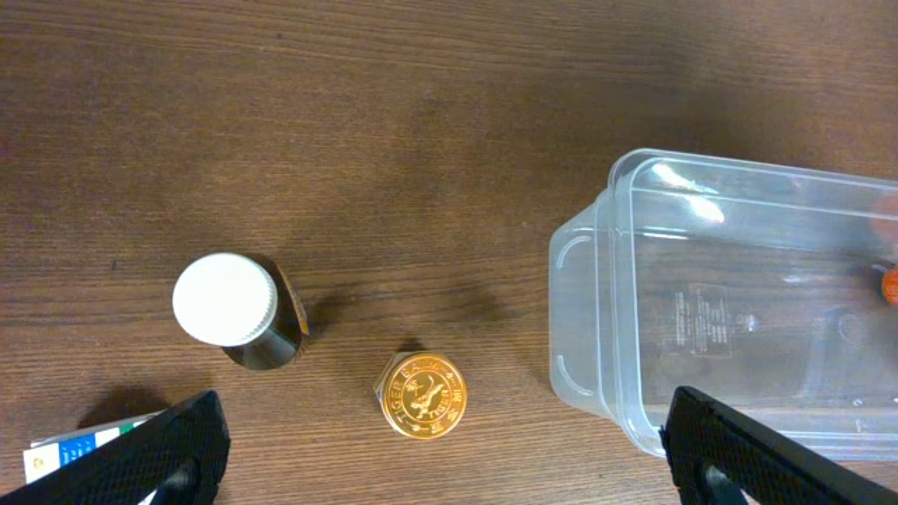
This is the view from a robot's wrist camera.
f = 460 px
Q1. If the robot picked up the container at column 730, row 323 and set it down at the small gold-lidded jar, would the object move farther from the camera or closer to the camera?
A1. closer

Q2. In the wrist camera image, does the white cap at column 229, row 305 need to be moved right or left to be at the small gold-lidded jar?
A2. right

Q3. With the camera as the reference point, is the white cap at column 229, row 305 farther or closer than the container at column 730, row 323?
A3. closer

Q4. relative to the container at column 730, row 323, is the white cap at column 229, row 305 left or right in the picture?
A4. left

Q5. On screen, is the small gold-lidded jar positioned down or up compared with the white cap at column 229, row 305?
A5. down

